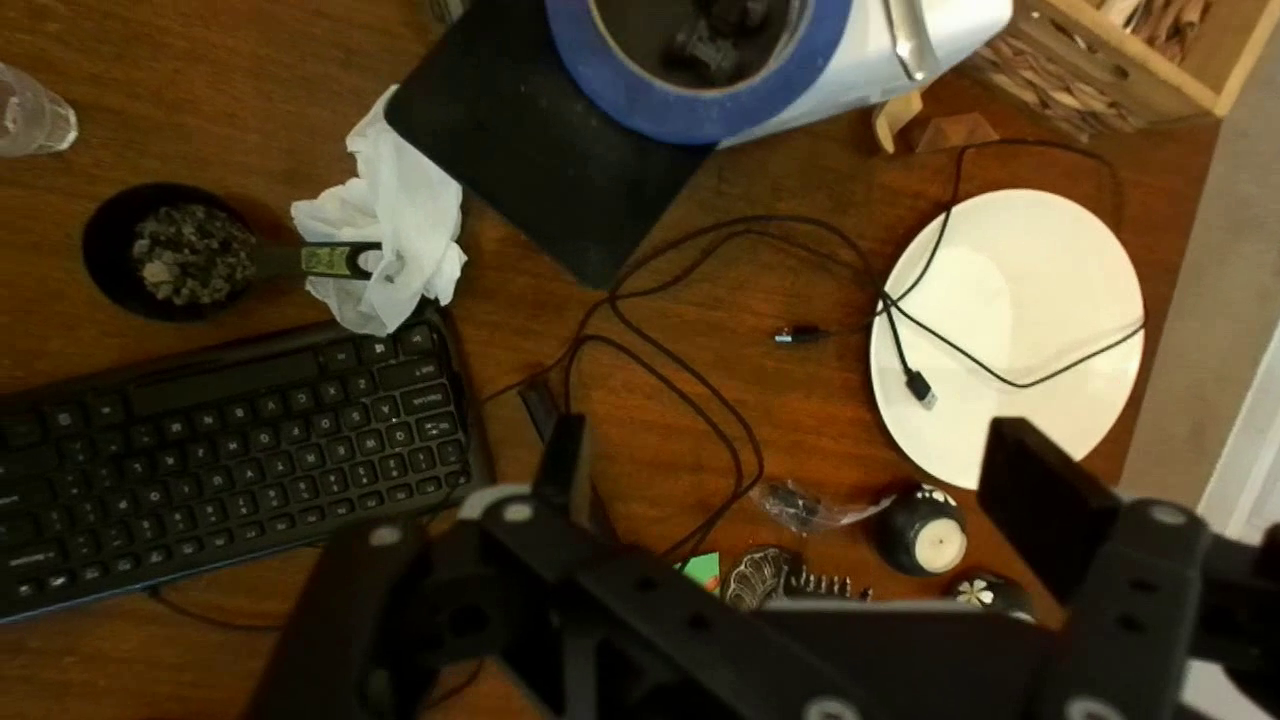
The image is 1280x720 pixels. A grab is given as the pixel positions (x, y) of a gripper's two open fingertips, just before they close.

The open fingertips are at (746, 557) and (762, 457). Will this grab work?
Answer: No

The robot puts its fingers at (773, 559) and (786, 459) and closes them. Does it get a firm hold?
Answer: No

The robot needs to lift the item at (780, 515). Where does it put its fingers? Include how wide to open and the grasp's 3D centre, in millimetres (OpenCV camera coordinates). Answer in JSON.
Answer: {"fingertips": [[885, 573], [903, 474]], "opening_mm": 78, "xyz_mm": [186, 121, 551]}

